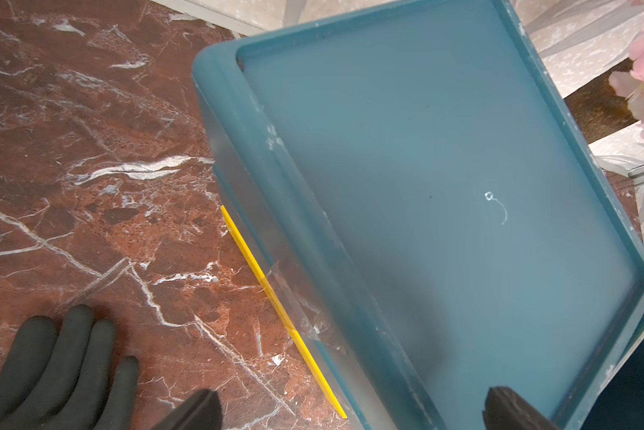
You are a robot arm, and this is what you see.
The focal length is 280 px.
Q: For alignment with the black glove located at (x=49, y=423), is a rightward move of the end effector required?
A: no
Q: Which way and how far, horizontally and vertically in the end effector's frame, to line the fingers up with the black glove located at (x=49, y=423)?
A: 8.9 inches to the left, then 4.6 inches down
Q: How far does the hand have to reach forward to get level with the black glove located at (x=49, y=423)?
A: 2.6 inches
